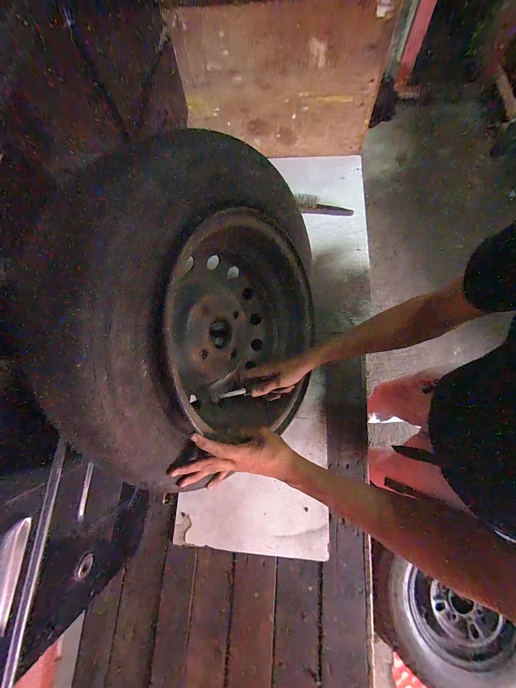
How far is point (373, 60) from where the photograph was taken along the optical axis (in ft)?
2.127

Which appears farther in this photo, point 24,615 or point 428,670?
point 428,670

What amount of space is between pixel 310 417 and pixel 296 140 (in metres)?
0.872

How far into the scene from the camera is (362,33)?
1.870ft

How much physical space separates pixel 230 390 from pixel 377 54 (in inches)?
35.01

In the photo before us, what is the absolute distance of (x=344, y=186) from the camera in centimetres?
84.6

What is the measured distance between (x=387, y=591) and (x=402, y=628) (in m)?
0.094

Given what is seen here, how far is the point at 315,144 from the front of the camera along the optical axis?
2.682ft

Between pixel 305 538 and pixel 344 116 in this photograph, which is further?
pixel 344 116

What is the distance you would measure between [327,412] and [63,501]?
0.547 metres

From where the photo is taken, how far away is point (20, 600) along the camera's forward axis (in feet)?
1.028

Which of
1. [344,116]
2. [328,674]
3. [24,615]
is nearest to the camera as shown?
[24,615]

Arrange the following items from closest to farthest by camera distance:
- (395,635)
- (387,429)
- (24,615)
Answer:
1. (24,615)
2. (395,635)
3. (387,429)

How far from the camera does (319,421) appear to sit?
655 millimetres

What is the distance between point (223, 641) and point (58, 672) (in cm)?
31.9

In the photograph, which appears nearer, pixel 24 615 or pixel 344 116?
pixel 24 615

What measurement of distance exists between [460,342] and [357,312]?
24.3 cm

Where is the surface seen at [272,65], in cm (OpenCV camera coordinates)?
(3.4, -63.5, 59.0)

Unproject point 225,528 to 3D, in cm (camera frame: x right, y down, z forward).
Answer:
(-7.5, 41.9, 58.7)

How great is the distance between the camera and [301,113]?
76.4 centimetres

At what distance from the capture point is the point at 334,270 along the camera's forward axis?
0.760m

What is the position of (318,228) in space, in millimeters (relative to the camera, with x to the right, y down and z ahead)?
(186, -358, 800)

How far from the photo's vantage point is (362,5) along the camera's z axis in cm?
48.1
